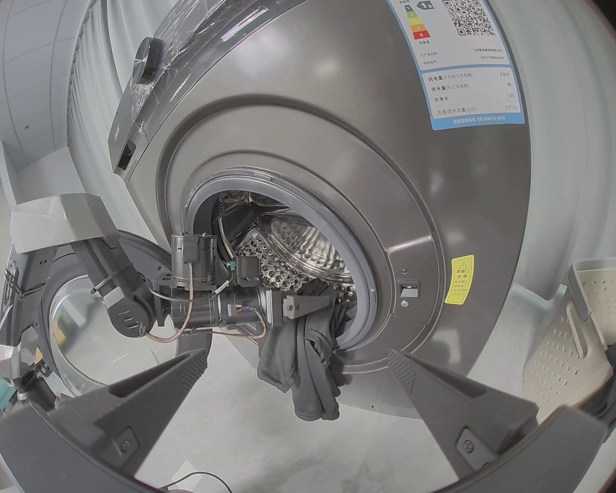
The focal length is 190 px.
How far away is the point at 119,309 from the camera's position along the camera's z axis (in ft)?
0.492

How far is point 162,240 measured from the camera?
1.152 feet

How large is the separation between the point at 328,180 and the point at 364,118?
58mm

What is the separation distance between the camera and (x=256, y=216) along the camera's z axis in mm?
612

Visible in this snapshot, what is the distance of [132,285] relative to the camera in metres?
0.170

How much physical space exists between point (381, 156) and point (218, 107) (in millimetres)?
151

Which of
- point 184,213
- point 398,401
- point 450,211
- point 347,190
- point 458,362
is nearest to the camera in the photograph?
point 450,211

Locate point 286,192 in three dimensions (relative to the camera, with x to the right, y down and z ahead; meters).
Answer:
(-0.020, -0.051, 0.175)

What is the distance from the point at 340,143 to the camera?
0.439 feet

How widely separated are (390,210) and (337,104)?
88 millimetres

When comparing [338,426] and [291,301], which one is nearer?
[291,301]

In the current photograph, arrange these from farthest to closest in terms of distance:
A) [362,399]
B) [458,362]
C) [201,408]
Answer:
[201,408], [362,399], [458,362]

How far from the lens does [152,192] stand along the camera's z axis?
0.270 metres

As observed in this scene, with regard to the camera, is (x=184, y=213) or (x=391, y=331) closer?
(x=391, y=331)

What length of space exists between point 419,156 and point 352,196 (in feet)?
0.200

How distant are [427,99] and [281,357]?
14.27 inches

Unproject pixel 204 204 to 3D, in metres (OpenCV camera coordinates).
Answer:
(-0.148, -0.061, 0.253)

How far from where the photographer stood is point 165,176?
0.240 metres

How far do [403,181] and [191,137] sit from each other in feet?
0.737

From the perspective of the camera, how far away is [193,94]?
0.142 m

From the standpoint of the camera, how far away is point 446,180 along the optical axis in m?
0.113

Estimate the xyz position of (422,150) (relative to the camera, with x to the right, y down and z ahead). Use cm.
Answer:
(7.6, -6.3, 11.0)

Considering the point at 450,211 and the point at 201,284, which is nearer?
the point at 450,211
